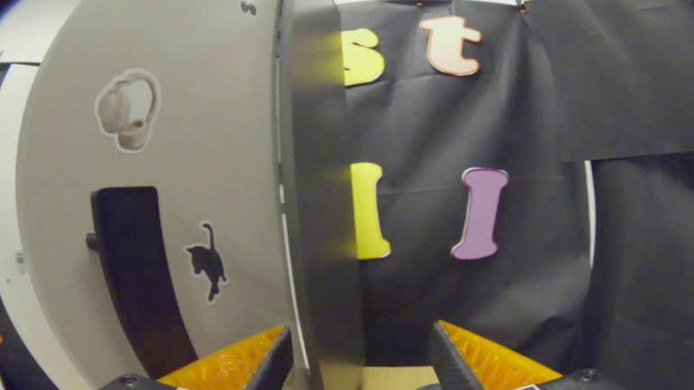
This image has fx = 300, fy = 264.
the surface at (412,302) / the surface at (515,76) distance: 32.9 inches
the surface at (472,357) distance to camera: 3.8 inches
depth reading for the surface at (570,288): 25.3 inches
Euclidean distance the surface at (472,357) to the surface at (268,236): 8.3 inches
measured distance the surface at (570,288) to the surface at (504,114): 24.8 inches
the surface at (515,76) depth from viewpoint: 27.4 inches
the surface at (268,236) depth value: 10.3 inches
